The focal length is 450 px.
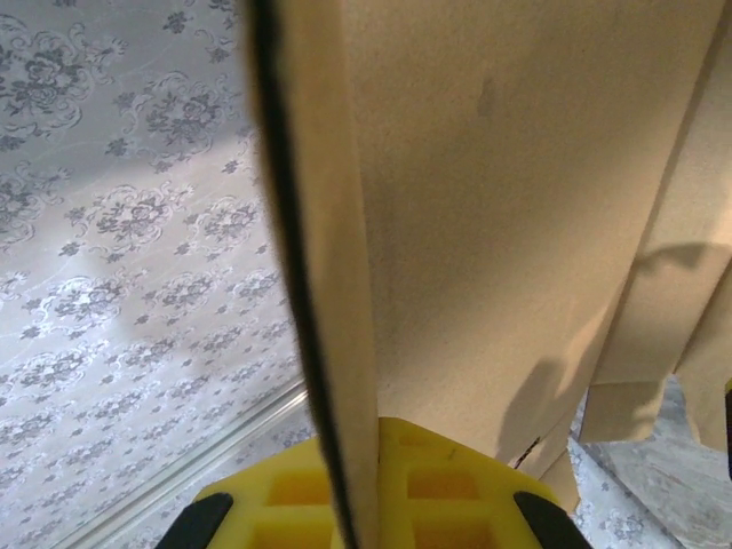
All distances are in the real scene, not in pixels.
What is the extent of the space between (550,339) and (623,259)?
51 mm

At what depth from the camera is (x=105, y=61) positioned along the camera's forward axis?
247 millimetres

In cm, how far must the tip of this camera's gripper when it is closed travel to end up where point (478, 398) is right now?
8.4

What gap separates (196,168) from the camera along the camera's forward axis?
0.336 meters

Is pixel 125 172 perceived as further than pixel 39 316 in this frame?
No

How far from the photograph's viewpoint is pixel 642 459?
0.587 metres

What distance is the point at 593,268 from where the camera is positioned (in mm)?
180

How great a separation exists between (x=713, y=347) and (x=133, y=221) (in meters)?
0.377

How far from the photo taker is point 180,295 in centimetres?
42.5

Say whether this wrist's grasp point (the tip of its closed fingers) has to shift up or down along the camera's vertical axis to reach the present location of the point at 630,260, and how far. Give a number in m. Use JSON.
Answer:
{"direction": "up", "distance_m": 0.042}

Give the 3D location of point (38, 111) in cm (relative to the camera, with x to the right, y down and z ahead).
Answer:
(-18.2, -9.0, 24.4)

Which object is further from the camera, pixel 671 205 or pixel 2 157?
pixel 2 157

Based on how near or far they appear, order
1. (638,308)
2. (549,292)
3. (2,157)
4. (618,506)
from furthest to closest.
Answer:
(618,506)
(2,157)
(638,308)
(549,292)

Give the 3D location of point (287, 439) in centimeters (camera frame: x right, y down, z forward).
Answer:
(-13.1, 26.9, 72.8)

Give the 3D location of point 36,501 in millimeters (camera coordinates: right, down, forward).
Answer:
(-389, 266, 519)

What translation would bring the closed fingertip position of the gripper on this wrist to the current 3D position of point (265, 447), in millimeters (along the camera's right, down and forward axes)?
(-166, 245, 629)

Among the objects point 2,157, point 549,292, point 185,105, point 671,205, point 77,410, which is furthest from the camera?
point 77,410

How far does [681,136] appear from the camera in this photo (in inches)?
6.75

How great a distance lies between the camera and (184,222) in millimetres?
366

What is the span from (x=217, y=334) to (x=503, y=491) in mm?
489

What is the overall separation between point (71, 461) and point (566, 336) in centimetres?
56.1

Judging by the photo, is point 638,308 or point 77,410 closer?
point 638,308

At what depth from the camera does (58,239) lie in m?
0.305

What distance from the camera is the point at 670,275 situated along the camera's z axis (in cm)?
20.9

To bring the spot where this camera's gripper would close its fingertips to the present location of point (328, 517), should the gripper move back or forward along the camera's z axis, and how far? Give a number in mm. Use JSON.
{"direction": "back", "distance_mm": 34}

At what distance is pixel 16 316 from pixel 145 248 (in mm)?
101

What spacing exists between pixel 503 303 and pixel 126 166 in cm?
27.1
